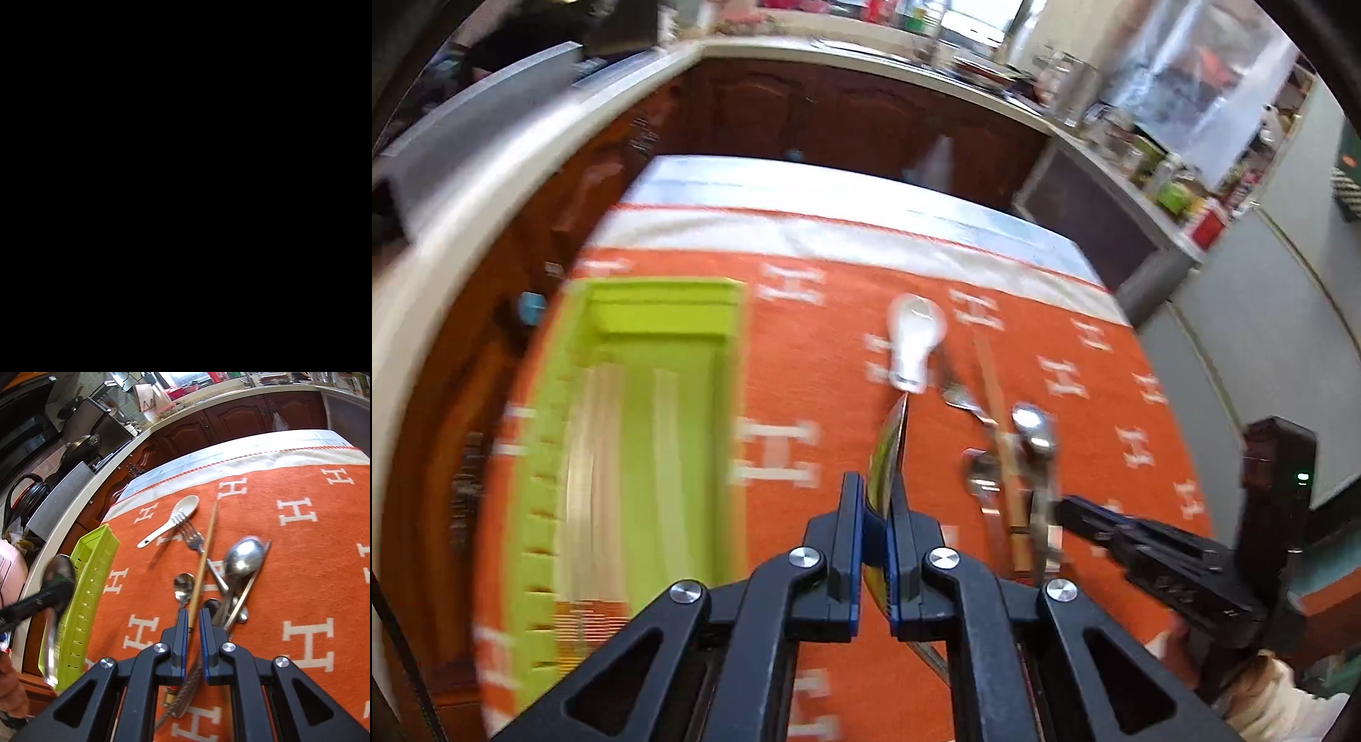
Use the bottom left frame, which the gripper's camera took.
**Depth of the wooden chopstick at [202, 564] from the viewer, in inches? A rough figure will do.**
7 inches.

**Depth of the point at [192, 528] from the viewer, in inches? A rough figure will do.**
9 inches.

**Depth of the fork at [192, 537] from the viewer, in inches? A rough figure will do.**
9 inches.

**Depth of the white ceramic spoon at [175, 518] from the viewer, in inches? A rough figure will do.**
10 inches.

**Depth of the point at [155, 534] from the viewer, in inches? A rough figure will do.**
9 inches.

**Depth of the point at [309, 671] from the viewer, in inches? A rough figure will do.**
3 inches.

